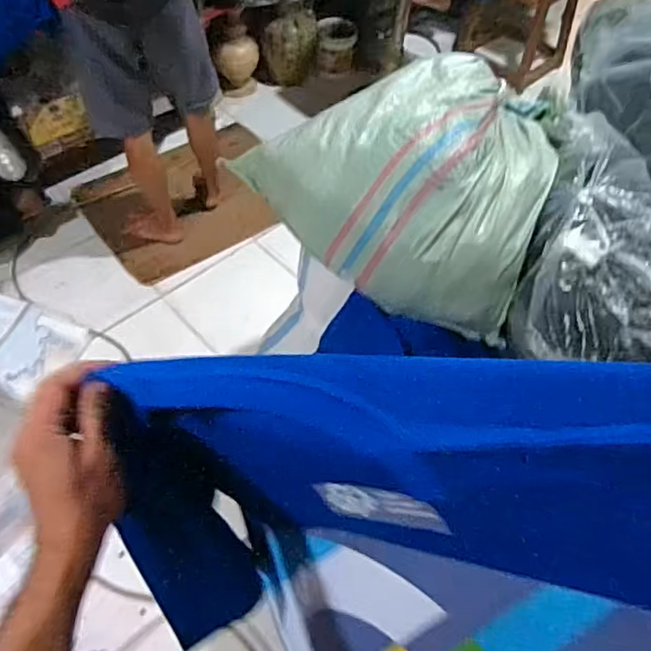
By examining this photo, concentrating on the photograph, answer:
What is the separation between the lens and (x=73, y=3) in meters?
1.322

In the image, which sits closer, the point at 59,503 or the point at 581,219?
the point at 59,503

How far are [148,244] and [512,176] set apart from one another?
140.3 cm

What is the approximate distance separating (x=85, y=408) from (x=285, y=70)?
8.347ft

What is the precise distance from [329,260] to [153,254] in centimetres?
107.1

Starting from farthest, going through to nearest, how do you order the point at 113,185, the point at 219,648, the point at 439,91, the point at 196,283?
the point at 113,185
the point at 196,283
the point at 219,648
the point at 439,91

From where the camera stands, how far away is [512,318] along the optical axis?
1068 millimetres

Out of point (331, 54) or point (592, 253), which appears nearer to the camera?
point (592, 253)

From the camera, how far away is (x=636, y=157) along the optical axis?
104.3 centimetres

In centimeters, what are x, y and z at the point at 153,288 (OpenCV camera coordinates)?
(-58.3, -12.4, 190.8)

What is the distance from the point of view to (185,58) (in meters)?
1.548

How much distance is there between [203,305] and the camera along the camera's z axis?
6.032ft

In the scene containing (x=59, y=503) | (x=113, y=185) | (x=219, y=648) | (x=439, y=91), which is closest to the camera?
(x=59, y=503)

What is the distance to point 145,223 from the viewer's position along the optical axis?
2068 mm

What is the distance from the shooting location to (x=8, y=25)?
168.6 centimetres

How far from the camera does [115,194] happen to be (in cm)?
211.9

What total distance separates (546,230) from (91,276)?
1.500 meters

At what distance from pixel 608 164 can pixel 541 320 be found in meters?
0.320

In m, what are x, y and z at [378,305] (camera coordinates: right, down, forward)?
(0.106, -0.040, 1.166)

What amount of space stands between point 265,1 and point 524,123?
1652 mm

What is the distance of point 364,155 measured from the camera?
41.72 inches

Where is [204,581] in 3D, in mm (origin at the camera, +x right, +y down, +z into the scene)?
(-118, 250, 556)

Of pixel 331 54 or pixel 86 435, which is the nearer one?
pixel 86 435
